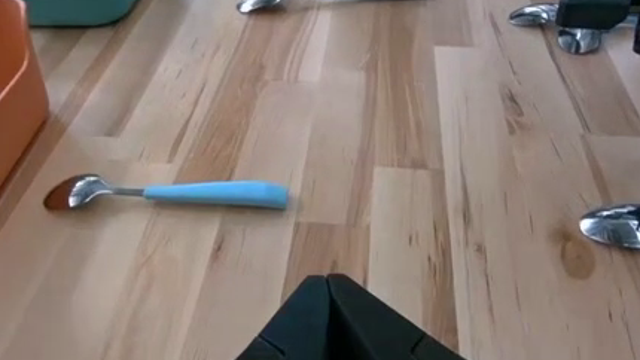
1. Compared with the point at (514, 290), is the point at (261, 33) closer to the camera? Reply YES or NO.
NO
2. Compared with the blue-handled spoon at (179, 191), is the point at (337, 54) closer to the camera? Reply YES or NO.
NO
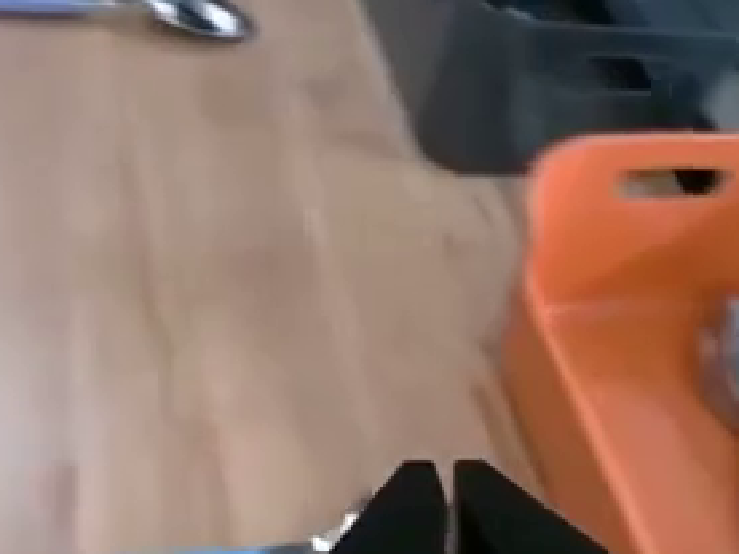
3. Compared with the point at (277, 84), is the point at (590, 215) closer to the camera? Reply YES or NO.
YES
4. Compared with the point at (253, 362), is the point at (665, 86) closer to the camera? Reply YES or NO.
NO
